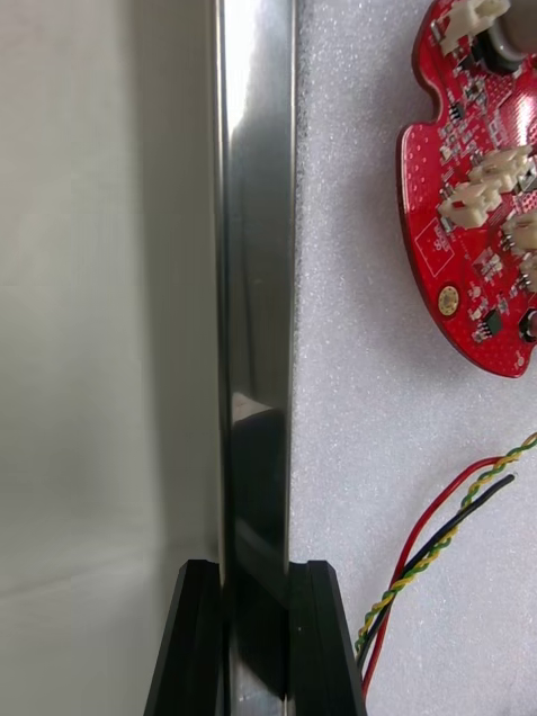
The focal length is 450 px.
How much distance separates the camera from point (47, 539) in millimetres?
104

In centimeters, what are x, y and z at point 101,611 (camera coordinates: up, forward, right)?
(-6.7, 11.4, -4.4)

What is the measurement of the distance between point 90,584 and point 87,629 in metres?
0.014

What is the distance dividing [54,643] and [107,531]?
33 mm

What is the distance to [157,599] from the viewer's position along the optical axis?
120mm

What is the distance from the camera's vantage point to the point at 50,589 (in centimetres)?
10.7

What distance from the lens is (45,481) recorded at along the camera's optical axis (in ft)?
0.330

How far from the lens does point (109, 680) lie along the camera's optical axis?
121 mm

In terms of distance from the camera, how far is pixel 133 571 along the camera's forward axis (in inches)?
4.53

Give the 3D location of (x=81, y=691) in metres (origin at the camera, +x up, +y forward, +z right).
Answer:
(-0.090, 0.118, -0.051)

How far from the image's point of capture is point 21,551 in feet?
0.336

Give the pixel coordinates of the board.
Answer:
(476,223)

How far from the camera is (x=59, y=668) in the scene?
114 mm
